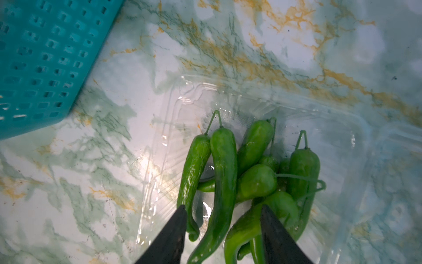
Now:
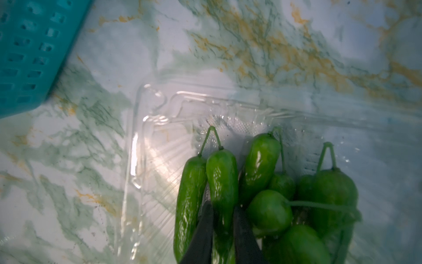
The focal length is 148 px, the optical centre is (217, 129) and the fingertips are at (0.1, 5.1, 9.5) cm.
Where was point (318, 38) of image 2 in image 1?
[270, 55]
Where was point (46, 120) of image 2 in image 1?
[67, 131]
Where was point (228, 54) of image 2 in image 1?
[207, 70]
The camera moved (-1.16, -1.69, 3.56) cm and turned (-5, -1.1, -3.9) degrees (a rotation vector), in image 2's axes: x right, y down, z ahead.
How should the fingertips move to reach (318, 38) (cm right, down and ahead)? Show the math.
Same point in image 1: (270, 55)
Lens distortion: small
With the camera's turn undone = (270, 55) rotated by (5, 1.1, 3.9) degrees = (282, 42)
Shift in x = 282 − 318 = -36 px
Pixels from centre = 282 − 217 = 65 px
Depth = (focal length × move right − pixels from centre × move ahead) / shift = (148 × (-1.16) − 65 × 3.56) / (-36) = (-171.68 − 231.4) / (-36) = -403.08 / (-36) = 11.2 cm
Right of the camera ≈ 7.6 cm
Down from the camera ≈ -6.5 cm
Offset = (right, down, depth) − fingertips = (7.6, -6.5, 11.2) − (0.1, 5.1, 9.5) = (7.5, -11.6, 1.7) cm
Between the fingers? no
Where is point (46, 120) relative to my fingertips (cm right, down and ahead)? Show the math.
Same point in image 1: (67, 131)
Lens distortion: small
With the camera's turn undone = (67, 131) rotated by (5, 1.1, 3.9) degrees = (72, 108)
Shift in x = 72 − 46 = 26 px
Pixels from centre = 72 − 217 = -145 px
Depth = (focal length × move right − pixels from centre × move ahead) / shift = (148 × (-1.16) − (-145) × 3.56) / 26 = (-171.68 − (-516.2)) / 26 = 344.52 / 26 = 13.3 cm
Right of the camera = (x − centre x) × depth / focal length = (46 − 217) × 13.3 / 148 = -15.4 cm
Down from the camera = (y − centre y) × depth / focal length = (120 − 129) × 13.3 / 148 = -0.8 cm
Offset = (right, down, depth) − fingertips = (-15.4, -0.8, 13.3) − (0.1, 5.1, 9.5) = (-15.5, -5.9, 3.8) cm
Between the fingers? no
